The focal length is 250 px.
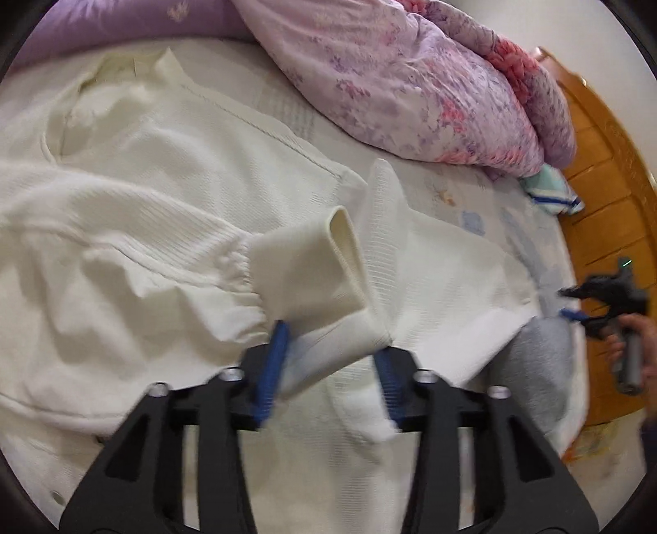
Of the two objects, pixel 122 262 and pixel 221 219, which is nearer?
pixel 122 262

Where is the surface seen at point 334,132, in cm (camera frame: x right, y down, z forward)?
(0.7, -15.2, 26.2)

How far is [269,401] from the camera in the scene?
7.2 cm

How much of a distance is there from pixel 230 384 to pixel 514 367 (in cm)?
28.6

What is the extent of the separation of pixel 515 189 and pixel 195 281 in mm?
746

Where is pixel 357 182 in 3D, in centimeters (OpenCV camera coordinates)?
(2.9, -8.4, 24.4)

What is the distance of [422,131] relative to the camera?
28.0 cm

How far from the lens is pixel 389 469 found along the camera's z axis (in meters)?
0.166

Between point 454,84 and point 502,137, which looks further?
point 502,137

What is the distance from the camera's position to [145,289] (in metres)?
0.121

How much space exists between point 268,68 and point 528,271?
57.8cm

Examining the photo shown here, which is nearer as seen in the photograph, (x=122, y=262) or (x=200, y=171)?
(x=122, y=262)

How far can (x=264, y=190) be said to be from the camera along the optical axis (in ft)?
0.642

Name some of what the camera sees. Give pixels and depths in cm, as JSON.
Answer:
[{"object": "bed", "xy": [485, 205], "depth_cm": 38.2}]

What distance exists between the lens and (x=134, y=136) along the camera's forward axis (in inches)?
5.95

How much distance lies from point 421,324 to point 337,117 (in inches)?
9.80

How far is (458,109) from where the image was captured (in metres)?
0.274

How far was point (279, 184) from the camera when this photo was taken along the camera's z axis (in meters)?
0.204
